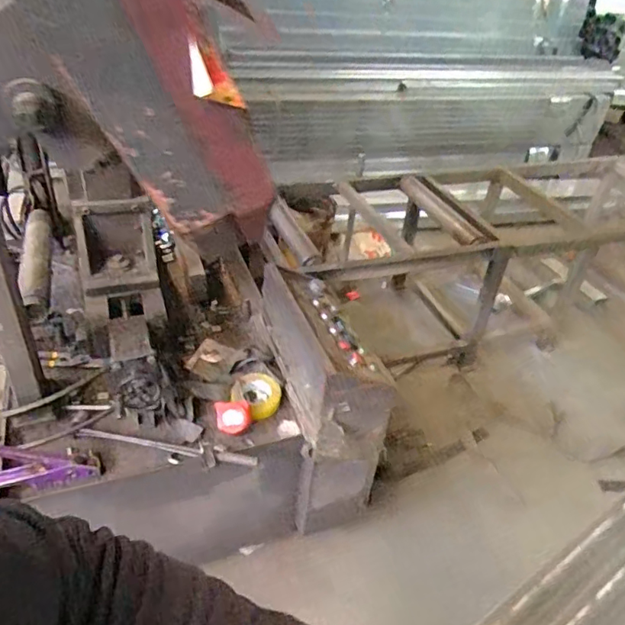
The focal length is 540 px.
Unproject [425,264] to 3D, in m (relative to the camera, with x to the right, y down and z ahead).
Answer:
(0.408, -0.174, 1.936)

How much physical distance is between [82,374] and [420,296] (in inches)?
58.40

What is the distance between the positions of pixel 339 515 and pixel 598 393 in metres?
1.429

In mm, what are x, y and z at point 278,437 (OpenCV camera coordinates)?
(-88, 322, 1388)

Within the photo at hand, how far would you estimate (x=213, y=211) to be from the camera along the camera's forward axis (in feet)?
2.107

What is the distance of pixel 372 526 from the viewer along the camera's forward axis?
1.851m

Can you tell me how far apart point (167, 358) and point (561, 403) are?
1.646 metres

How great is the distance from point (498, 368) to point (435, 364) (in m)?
0.281

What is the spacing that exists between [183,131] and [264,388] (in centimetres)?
100.9

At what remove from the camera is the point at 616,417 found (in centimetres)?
226.9

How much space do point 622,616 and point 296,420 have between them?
929 millimetres

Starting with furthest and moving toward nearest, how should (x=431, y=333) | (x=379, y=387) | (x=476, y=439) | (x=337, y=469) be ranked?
1. (x=431, y=333)
2. (x=476, y=439)
3. (x=337, y=469)
4. (x=379, y=387)

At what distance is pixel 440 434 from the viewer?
82.09 inches

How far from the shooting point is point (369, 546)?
179.4 cm

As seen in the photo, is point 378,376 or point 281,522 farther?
point 281,522

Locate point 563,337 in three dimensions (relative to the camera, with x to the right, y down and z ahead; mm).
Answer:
(1243, 125, 2654)

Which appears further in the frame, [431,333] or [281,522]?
[431,333]

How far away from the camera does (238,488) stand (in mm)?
1432

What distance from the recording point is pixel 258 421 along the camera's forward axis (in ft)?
4.813

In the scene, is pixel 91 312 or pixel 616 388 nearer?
pixel 91 312

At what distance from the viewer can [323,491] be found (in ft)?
4.943

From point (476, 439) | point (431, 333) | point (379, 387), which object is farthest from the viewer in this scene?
point (431, 333)

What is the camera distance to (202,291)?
1787 millimetres
